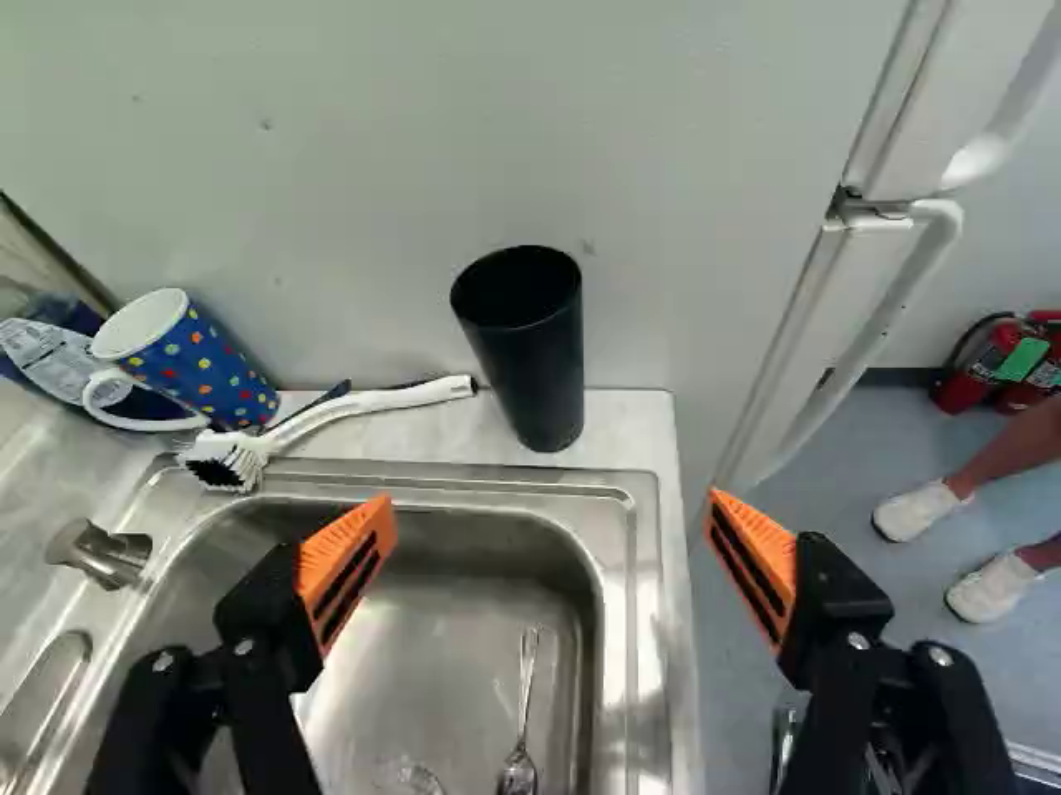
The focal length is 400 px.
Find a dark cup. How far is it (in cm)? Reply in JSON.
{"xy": [526, 356], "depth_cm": 26.3}
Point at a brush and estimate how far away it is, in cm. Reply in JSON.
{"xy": [345, 406], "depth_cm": 42.6}
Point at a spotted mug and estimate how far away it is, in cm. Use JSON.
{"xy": [199, 366], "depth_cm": 36.7}
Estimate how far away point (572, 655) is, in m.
0.433
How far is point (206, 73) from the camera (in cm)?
22.8
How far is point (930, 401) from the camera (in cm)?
133.4
